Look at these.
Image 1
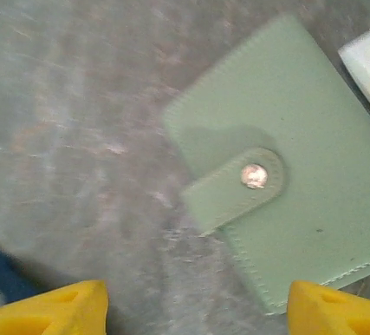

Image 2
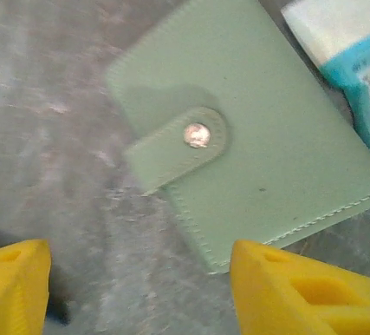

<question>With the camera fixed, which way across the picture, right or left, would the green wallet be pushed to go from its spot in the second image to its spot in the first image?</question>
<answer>Right</answer>
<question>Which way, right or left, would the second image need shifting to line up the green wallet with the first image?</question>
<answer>Right</answer>
